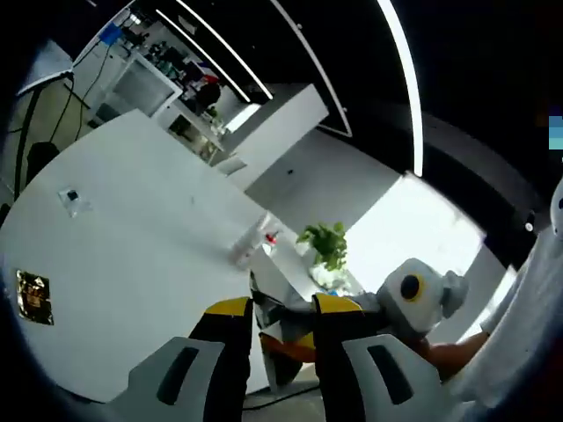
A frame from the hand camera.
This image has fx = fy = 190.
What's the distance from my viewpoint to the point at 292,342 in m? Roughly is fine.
0.1

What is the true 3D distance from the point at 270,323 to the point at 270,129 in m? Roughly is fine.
3.1

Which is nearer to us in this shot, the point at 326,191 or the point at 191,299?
point at 191,299

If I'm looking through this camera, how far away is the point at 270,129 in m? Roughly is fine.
2.8

